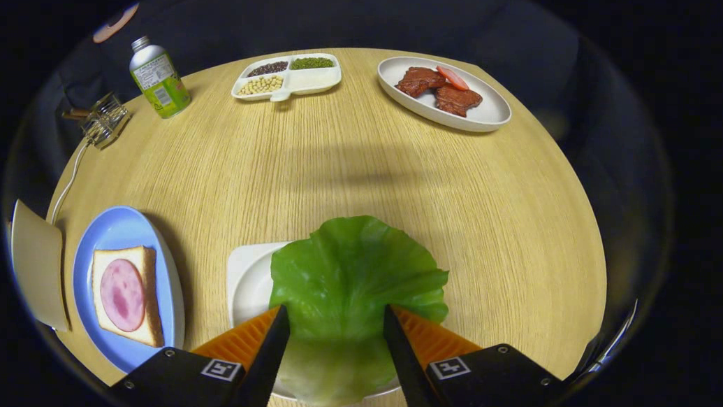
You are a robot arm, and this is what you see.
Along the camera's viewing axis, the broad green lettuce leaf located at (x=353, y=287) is 5.2 in out.
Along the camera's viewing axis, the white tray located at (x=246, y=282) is 5.7 in out.
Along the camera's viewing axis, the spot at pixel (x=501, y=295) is 6.3 in out.
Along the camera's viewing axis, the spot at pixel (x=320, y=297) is 5.1 in out.
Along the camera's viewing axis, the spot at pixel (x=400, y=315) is 4.7 in out.
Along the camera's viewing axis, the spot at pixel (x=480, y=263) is 6.9 in out.
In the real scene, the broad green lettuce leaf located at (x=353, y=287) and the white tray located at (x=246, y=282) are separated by 3.2 in, point to point.
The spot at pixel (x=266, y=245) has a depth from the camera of 6.5 in.
